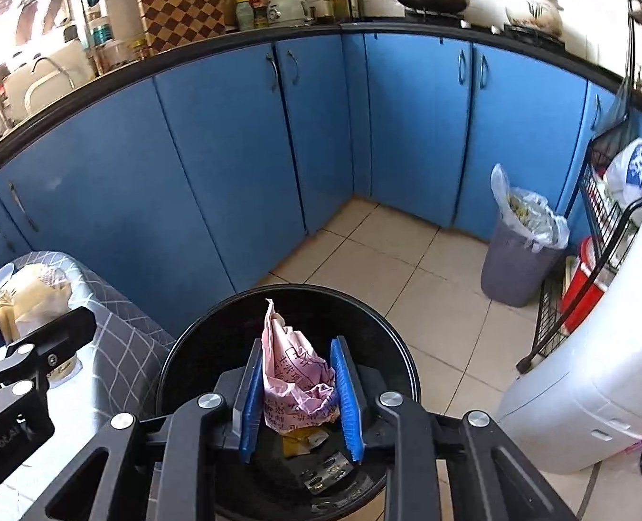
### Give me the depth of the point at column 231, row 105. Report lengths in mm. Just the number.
611

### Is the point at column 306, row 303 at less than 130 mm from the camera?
no

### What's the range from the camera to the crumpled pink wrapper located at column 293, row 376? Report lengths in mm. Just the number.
98

